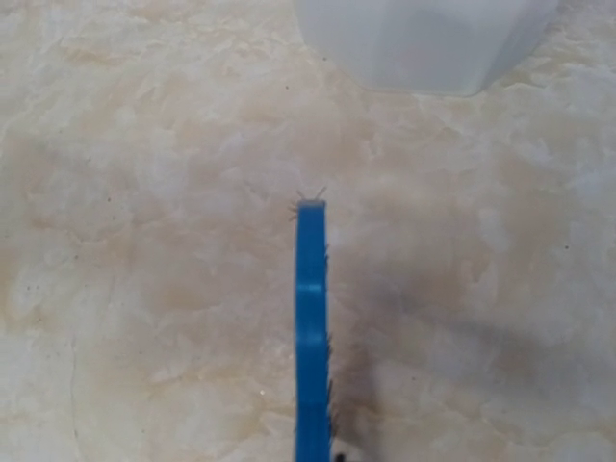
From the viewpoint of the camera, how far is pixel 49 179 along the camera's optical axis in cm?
28.1

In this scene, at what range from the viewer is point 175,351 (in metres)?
0.23

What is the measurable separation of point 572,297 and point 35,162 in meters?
0.32

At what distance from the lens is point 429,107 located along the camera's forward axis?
278mm

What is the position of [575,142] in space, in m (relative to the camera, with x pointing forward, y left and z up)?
(0.259, -0.157, 0.051)

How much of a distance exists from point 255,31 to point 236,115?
74 millimetres

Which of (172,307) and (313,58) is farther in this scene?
(313,58)

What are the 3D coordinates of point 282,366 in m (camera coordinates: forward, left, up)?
(0.220, 0.010, -0.062)

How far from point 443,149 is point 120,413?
0.21 m

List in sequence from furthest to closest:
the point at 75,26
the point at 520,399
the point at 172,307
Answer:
the point at 75,26 > the point at 172,307 > the point at 520,399

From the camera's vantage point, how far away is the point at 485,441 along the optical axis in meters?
0.20

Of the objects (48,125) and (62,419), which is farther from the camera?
(48,125)

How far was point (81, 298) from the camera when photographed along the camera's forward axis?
0.801ft

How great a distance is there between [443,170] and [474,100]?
0.06m

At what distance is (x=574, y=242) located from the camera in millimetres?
234

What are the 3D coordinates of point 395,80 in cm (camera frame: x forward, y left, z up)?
(27.4, -5.3, 8.7)

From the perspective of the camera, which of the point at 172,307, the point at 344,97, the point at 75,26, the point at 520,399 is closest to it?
the point at 520,399

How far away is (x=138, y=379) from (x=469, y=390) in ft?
0.51

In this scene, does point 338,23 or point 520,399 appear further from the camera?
point 338,23

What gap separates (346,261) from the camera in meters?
0.24

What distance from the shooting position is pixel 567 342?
0.21 metres

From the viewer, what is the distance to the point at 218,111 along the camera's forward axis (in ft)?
0.95

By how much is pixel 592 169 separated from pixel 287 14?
221mm
